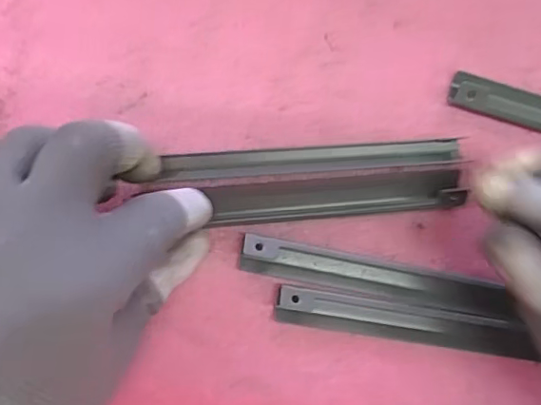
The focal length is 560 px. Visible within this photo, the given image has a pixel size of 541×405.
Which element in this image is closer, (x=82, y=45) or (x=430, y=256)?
(x=82, y=45)

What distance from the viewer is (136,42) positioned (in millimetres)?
241

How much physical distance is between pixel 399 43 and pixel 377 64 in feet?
0.048

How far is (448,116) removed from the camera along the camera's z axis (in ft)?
0.867

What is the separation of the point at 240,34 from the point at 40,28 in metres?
0.084

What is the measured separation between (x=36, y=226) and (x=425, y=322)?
0.174m

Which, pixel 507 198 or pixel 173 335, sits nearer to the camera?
pixel 507 198

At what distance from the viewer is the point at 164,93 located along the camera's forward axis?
0.797ft

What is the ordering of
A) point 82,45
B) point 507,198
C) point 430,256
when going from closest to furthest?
point 507,198 → point 82,45 → point 430,256

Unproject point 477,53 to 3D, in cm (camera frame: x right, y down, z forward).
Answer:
(9.8, -7.1, 26.7)

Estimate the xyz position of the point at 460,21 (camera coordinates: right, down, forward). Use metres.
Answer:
(0.090, -0.085, 0.266)

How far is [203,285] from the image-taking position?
0.808ft

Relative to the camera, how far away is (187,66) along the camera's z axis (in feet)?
0.803

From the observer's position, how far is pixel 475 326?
0.257m

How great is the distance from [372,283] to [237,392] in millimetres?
77

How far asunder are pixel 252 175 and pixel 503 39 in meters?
0.138

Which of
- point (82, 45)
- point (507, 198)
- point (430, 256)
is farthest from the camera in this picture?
point (430, 256)

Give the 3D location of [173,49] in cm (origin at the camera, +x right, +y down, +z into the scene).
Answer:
(-4.2, -6.6, 24.4)

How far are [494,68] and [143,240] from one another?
0.611 ft

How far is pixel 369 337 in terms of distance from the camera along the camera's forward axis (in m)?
0.257

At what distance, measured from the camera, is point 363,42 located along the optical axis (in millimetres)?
259

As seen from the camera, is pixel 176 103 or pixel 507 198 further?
pixel 176 103

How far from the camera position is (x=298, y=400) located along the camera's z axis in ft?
0.828
